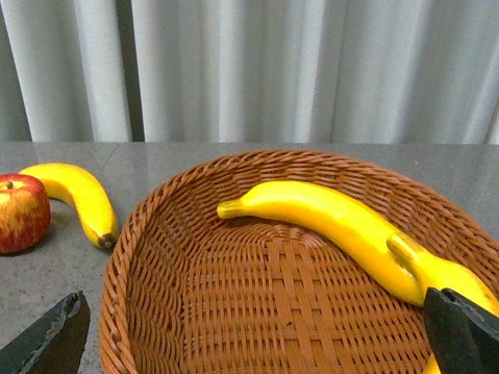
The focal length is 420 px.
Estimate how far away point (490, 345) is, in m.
0.078
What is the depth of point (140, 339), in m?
0.237
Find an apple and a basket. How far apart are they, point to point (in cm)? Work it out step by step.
Apple: at (8, 204), depth: about 35.6 cm
Basket: at (249, 338), depth: about 27.7 cm
Difference across the image: about 21.9 cm
Depth difference = 35.6 - 27.7 = 7.9 cm
Total distance = sqrt(difference across the image^2 + depth difference^2) = sqrt(21.9^2 + 7.9^2) = 23.3 cm
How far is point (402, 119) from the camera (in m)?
0.612
